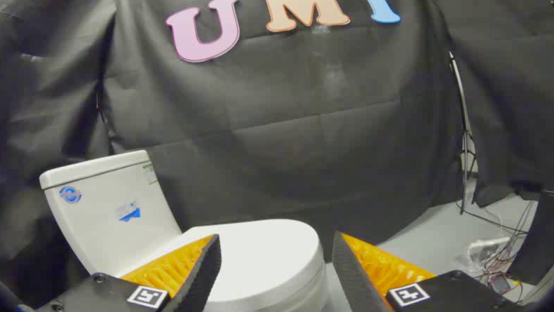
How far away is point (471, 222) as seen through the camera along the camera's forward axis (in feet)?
2.27

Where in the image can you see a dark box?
(550,232)

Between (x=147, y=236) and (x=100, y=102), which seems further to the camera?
(x=100, y=102)

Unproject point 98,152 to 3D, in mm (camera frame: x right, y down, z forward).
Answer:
(-644, -9, 646)

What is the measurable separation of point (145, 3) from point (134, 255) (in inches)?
46.43

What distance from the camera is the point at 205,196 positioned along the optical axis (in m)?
0.82

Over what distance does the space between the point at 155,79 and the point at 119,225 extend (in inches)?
25.29

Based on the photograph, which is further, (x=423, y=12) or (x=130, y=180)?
(x=423, y=12)

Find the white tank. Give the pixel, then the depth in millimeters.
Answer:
(111,207), 440 millimeters

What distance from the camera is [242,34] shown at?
73.0cm

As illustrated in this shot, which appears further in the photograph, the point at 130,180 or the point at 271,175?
the point at 271,175

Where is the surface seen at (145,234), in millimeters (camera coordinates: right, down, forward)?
(-351, 242, 509)

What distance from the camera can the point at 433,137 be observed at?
793mm

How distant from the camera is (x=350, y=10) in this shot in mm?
713

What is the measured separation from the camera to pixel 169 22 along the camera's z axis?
2.389 feet

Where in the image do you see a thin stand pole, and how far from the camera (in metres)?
(462, 134), 0.858 metres

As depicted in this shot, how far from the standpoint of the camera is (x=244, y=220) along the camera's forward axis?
835mm

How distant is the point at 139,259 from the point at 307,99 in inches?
30.20

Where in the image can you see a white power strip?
[489,252]

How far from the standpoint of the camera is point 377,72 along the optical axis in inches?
29.52

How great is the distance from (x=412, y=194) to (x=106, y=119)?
4.326 feet
